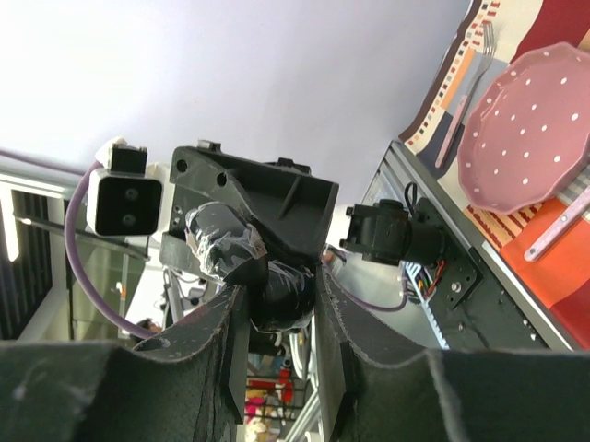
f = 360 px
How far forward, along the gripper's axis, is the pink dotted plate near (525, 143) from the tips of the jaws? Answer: Approx. 26.0 cm.
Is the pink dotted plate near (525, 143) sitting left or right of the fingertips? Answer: From what I can see, right.
